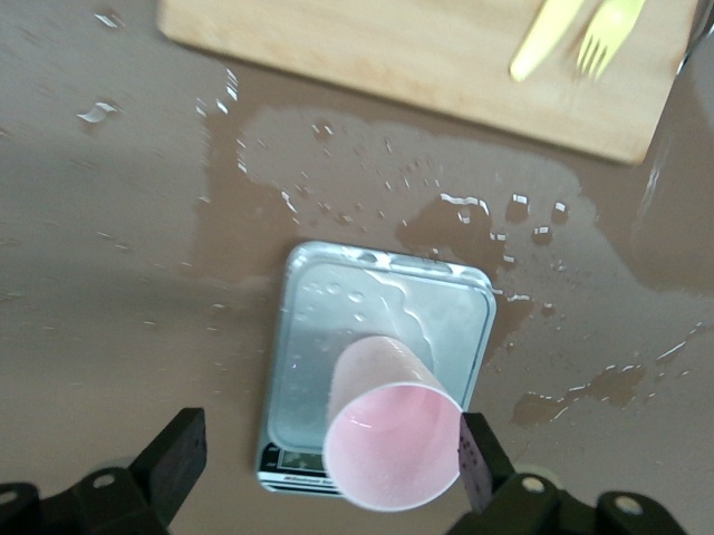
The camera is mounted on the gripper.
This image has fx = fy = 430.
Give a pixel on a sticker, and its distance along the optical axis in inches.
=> No sticker in view
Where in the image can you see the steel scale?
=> (325, 323)
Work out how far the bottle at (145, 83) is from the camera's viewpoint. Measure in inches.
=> Not in view
